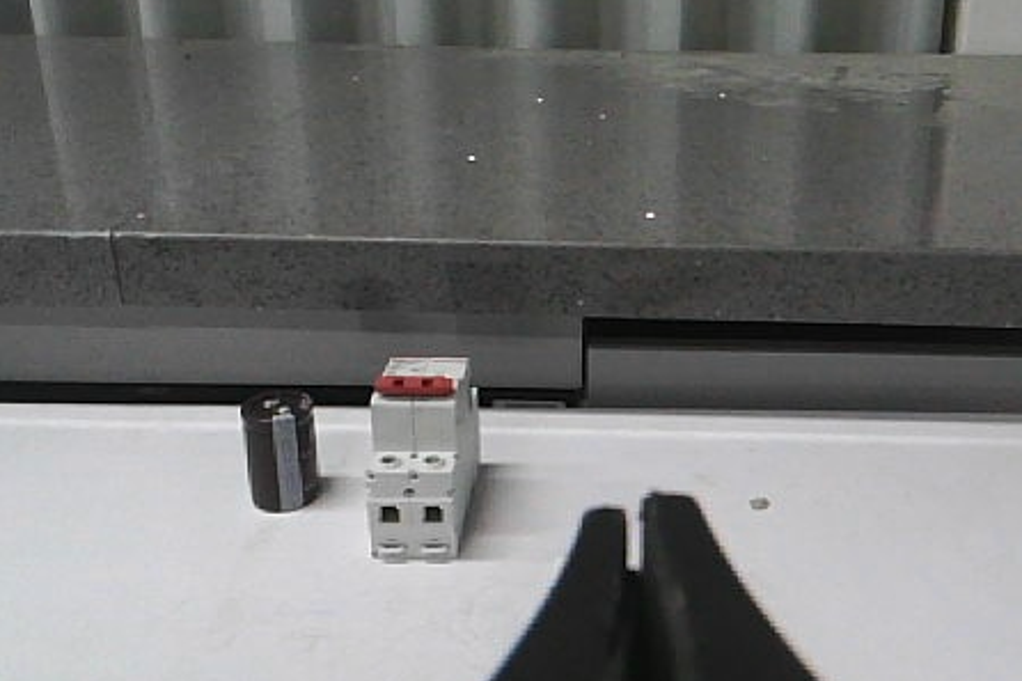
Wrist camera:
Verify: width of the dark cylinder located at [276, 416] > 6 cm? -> no
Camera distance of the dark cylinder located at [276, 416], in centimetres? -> Depth: 47.5 cm.
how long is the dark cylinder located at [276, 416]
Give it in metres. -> About 0.051 m, I think.
